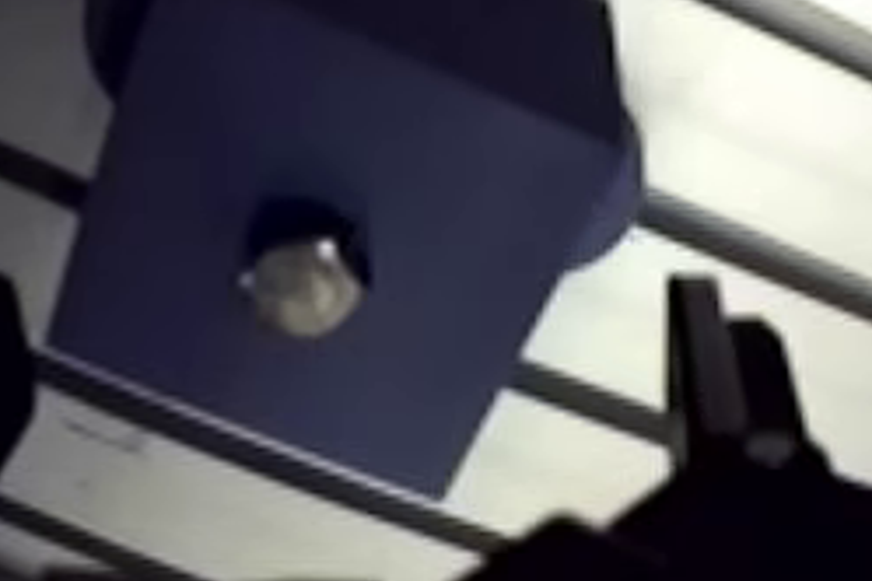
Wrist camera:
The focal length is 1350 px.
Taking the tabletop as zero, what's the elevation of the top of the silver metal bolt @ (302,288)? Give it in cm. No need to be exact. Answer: 8 centimetres
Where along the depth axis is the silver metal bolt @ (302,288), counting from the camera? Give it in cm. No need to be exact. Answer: 20 centimetres
